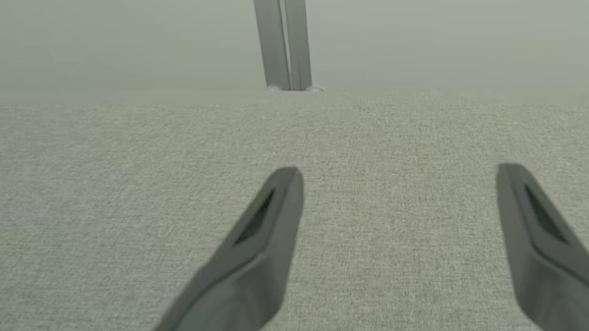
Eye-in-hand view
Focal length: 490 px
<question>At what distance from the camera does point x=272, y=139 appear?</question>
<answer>15.2 in</answer>
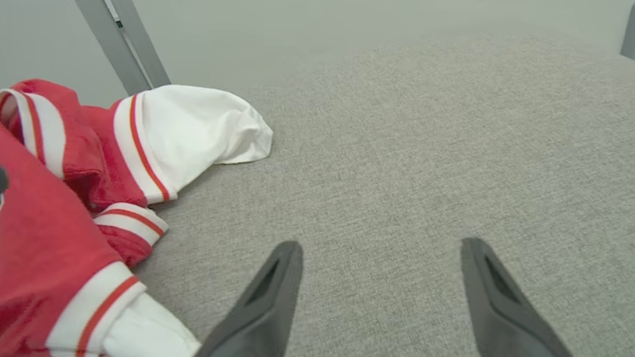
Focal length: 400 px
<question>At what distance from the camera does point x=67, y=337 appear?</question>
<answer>5.9 in</answer>
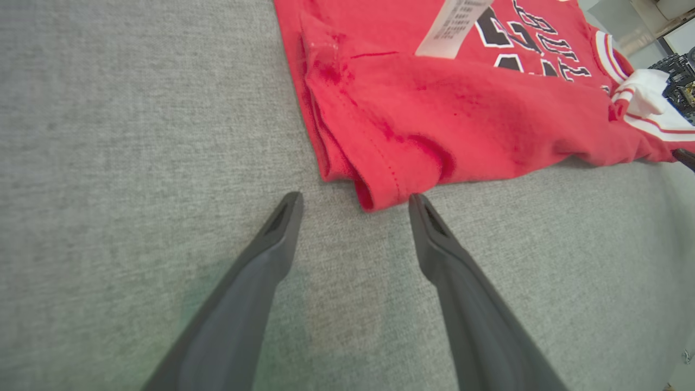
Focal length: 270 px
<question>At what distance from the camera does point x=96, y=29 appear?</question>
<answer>3.6 in</answer>
